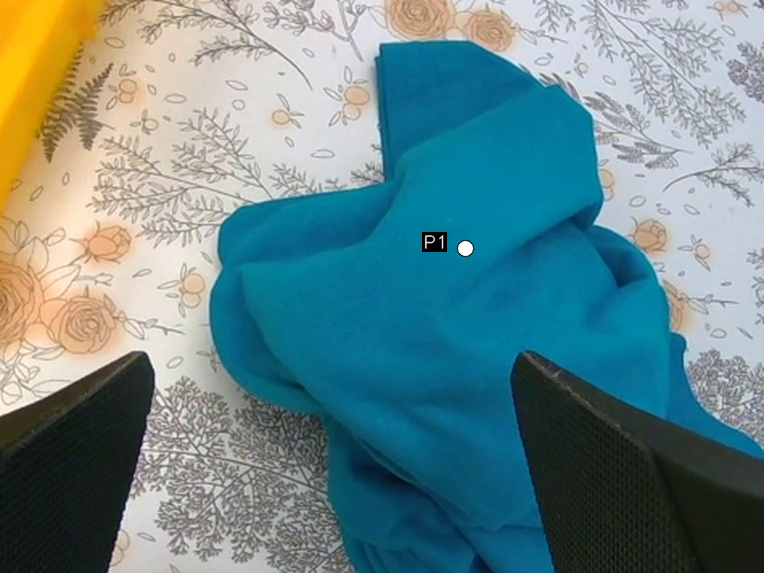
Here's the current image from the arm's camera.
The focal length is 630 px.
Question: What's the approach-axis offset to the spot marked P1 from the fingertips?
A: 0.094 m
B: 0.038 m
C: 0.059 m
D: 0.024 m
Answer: C

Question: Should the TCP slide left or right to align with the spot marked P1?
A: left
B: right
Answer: B

